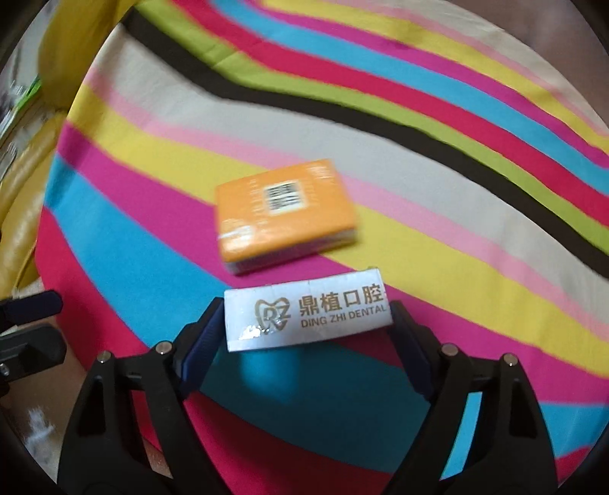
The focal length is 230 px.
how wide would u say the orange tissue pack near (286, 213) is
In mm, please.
Probably around 70 mm.
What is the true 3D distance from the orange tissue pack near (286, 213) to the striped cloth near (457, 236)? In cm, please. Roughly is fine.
I get 12 cm.
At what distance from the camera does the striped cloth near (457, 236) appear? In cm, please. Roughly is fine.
14 cm, roughly.
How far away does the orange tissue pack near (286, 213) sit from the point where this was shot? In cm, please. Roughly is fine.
Around 11 cm.
